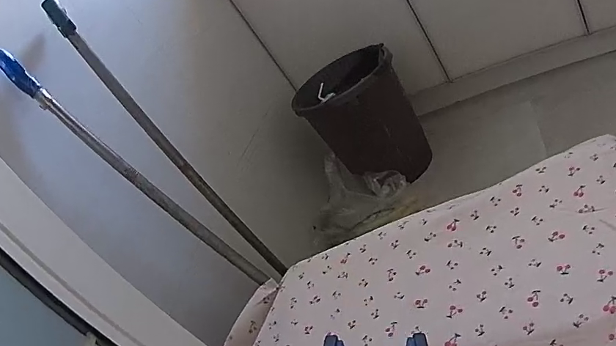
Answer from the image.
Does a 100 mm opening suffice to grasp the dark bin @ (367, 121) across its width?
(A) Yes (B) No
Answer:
B
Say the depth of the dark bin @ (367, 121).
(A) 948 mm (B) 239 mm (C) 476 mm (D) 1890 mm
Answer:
A
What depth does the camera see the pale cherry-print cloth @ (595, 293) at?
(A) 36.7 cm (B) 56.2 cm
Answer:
A
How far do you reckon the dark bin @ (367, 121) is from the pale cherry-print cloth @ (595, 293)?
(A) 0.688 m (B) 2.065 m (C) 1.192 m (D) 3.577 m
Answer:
A
